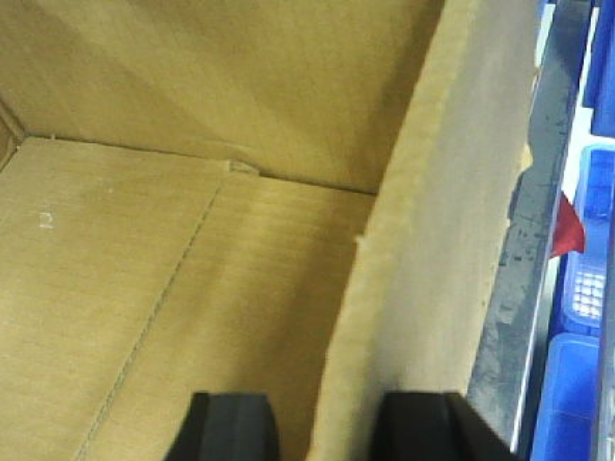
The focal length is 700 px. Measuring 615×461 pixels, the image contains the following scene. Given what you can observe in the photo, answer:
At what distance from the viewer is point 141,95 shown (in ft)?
1.196

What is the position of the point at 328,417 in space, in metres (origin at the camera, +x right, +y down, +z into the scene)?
(0.003, 0.024, 0.090)

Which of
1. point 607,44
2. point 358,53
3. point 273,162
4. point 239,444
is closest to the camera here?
point 239,444

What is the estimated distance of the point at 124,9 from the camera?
313 millimetres

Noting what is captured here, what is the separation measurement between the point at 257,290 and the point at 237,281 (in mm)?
12

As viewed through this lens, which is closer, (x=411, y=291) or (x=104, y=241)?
(x=411, y=291)

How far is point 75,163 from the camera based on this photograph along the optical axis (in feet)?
1.348

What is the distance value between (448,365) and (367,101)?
0.152 m

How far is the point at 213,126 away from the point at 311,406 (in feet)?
0.503

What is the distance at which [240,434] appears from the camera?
0.319 feet

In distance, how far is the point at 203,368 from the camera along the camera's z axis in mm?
317

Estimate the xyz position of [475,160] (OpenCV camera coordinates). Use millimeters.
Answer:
(38, -16, 158)

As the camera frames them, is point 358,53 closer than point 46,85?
Yes

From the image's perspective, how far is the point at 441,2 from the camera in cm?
24.9

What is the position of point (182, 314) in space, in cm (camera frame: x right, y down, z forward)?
(-6.0, 4.1, 33.7)

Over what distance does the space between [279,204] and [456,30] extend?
24.7 centimetres

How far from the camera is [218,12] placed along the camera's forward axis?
29.4 cm

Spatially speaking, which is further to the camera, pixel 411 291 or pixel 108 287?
pixel 108 287

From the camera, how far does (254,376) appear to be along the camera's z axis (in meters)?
0.310

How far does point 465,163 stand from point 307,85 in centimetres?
17.9

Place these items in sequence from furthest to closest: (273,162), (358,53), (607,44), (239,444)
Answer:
(607,44) → (273,162) → (358,53) → (239,444)

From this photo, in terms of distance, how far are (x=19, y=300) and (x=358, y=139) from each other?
0.627 feet

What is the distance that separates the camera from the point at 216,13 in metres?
0.295
